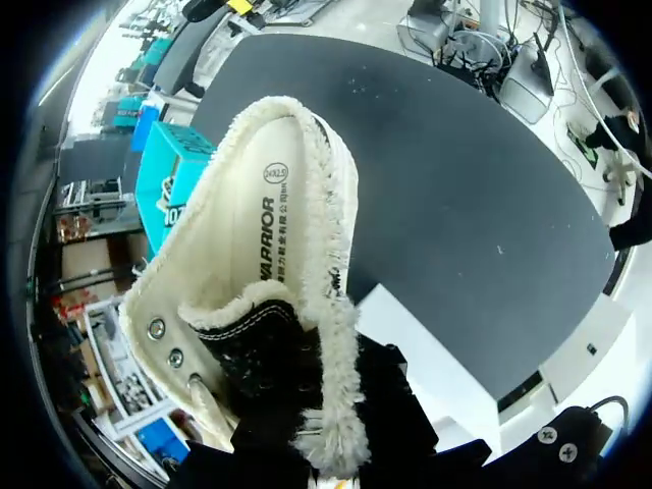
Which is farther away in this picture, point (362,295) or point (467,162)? point (362,295)
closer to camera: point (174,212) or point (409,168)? point (409,168)
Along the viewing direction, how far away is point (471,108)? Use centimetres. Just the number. 23.3
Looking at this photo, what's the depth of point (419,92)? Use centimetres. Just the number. 26.4
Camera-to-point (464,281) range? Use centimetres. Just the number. 28.4
